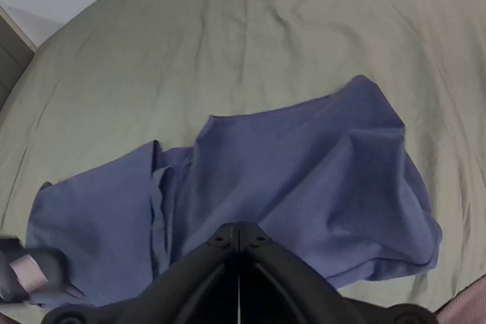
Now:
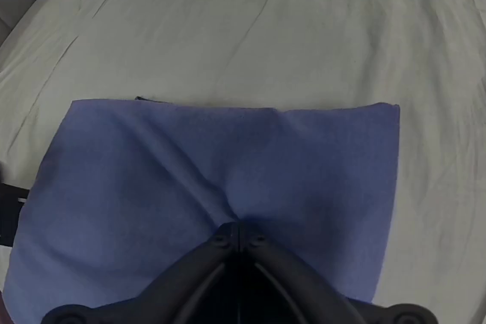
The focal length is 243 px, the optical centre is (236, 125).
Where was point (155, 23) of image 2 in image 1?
[65, 127]
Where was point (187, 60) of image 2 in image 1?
[78, 145]
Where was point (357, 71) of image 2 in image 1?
[144, 123]
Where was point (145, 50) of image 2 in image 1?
[61, 145]
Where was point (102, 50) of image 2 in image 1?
[42, 151]
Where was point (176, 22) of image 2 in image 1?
[74, 125]
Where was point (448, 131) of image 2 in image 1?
[189, 136]
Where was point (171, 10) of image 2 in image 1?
[72, 117]
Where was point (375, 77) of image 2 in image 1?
[152, 123]
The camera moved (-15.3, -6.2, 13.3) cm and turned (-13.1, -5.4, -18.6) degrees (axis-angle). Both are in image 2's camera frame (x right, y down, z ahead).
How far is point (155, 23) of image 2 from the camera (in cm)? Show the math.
In image 1: (65, 127)
Lens distortion: too large to triangulate
Depth by eye ≈ 23.2 cm
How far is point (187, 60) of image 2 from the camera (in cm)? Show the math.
In image 1: (78, 145)
Lens distortion: too large to triangulate
Depth by eye ≈ 19.3 cm
